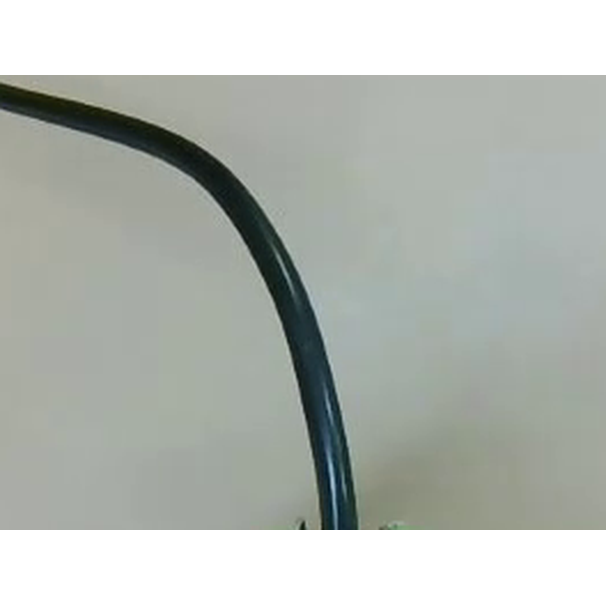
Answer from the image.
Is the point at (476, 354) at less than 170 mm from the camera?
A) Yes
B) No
B)
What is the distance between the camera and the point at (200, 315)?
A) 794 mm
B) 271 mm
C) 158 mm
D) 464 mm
B)
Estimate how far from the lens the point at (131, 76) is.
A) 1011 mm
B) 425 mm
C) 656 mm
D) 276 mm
D)
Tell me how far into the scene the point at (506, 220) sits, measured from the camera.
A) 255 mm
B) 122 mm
A)
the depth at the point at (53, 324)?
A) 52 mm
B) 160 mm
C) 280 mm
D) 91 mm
C)
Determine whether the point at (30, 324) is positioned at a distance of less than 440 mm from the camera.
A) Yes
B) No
A)
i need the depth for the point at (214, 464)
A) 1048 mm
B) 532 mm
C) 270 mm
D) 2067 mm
C)
